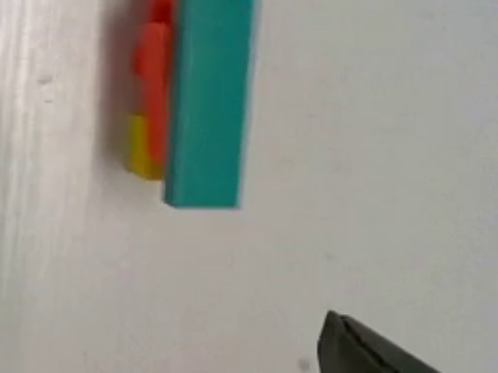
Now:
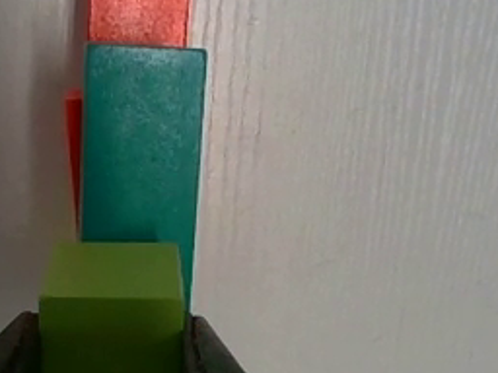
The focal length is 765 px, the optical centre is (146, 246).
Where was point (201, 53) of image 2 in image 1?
out of view
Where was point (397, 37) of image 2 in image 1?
[337, 4]
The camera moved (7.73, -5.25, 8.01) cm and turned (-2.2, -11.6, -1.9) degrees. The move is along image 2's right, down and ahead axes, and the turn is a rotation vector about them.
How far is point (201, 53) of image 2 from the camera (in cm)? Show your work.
Match in image 1: out of view, so can't triangulate
Estimated depth ≈ 15.9 cm
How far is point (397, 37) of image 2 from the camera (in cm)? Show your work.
Match in image 1: (337, 4)
Lens distortion: small
Corrected for the turn = (337, 4) rotated by (2.2, 11.6, 1.9) degrees = (526, -39)
Parallax in x = 526 - 397 = 129 px
Pixels from centre = 526 - 146 = 380 px
Depth = (focal length · move right - pixels from centre · move ahead) / parallax = (765 · 7.73 - 380 · 8.01) / 129 = (5913.45 - 3043.8) / 129 = 2869.65 / 129 = 22.2 cm
